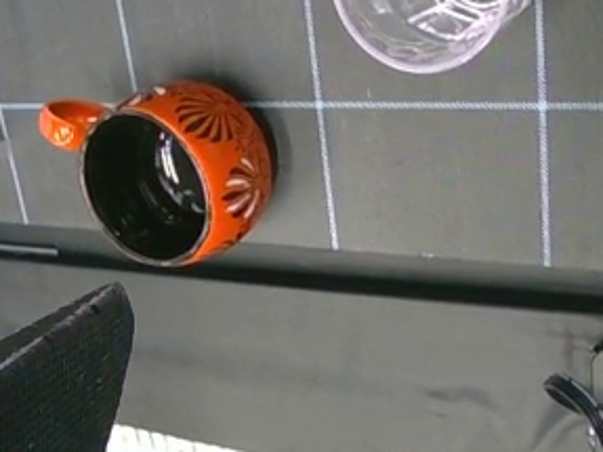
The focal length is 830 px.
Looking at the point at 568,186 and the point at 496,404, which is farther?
the point at 496,404

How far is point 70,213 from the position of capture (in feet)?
1.610

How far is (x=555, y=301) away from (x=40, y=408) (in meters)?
0.280

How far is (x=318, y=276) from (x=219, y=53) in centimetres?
12.0

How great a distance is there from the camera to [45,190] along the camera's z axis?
494 mm

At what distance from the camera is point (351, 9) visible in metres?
0.276

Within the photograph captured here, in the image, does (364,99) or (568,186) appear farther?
(364,99)

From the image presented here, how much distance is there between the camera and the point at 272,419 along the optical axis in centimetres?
45.8

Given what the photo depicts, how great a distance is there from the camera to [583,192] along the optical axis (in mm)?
327

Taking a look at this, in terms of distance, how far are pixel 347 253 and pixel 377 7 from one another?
0.484ft

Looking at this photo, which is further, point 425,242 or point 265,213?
point 265,213

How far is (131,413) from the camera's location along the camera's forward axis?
0.519 meters

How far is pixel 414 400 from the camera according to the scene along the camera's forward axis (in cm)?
40.3

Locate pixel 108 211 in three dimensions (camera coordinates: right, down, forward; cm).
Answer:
(-8.9, -0.7, 39.5)

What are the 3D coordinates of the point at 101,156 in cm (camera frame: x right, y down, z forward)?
(-9.0, -3.2, 38.8)

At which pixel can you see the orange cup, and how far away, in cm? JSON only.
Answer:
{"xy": [169, 171], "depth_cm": 41.4}

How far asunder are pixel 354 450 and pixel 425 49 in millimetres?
236

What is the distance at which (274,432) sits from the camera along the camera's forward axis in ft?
1.511
